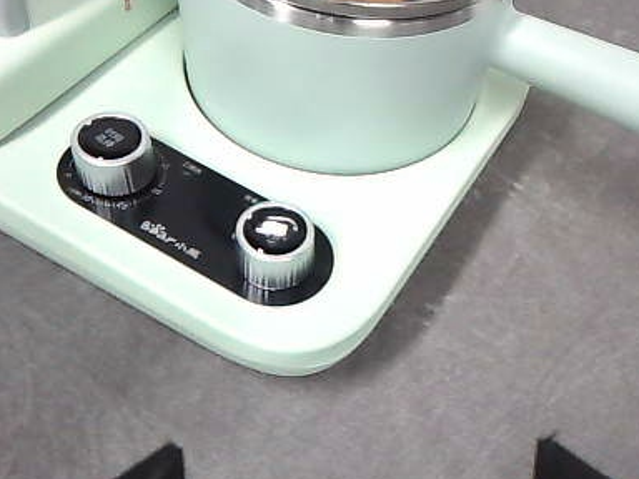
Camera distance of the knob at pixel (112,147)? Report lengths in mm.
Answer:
It's roughly 325 mm from the lens.
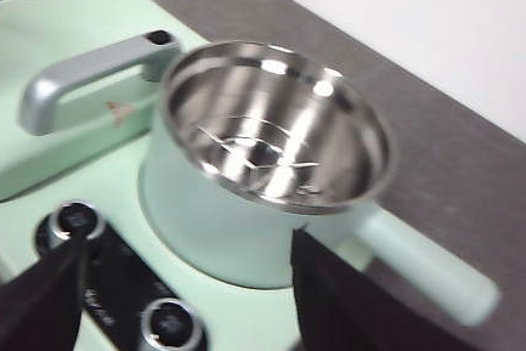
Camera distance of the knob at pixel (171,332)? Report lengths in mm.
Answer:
It's roughly 304 mm from the lens.
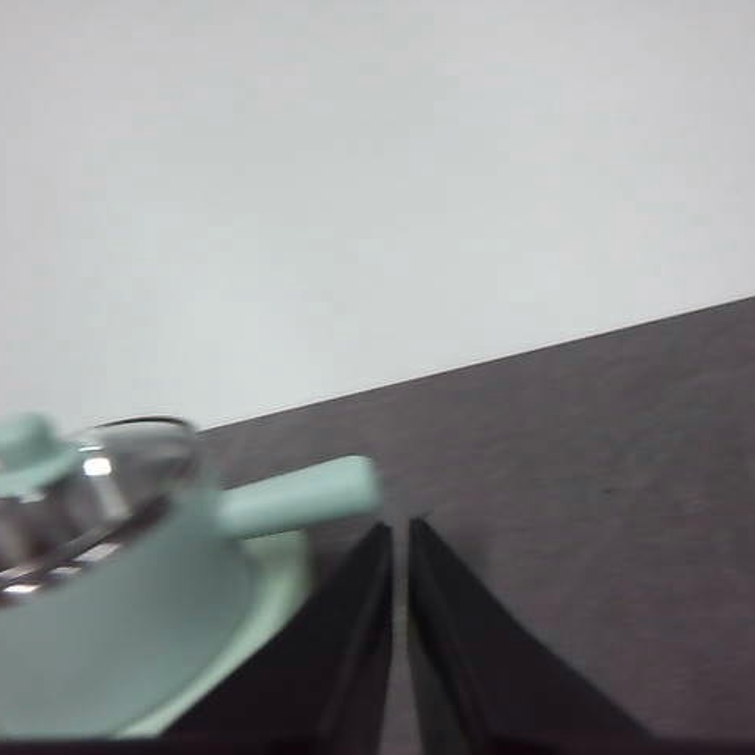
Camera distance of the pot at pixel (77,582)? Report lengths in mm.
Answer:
It's roughly 304 mm from the lens.
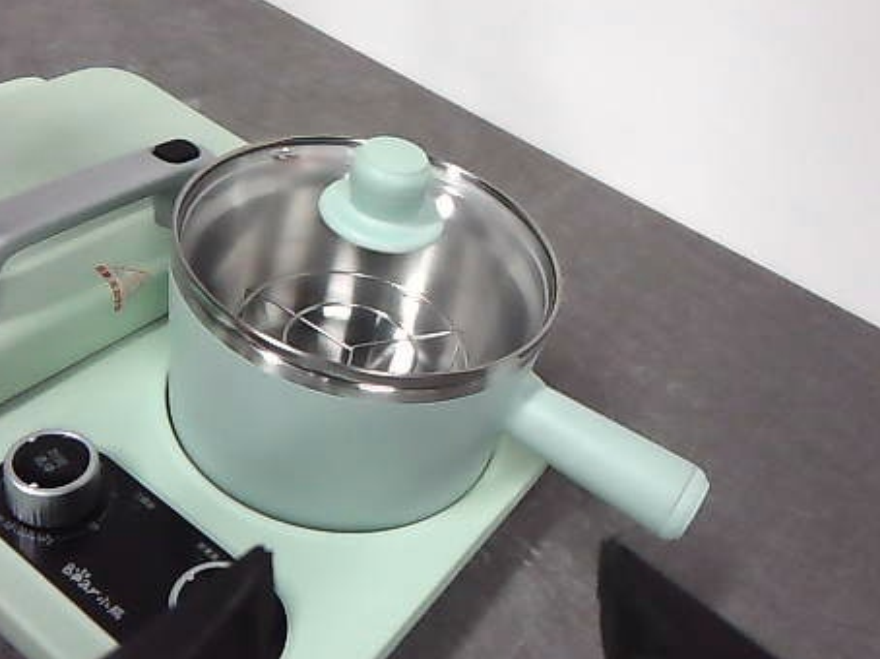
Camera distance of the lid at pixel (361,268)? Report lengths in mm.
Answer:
It's roughly 413 mm from the lens.
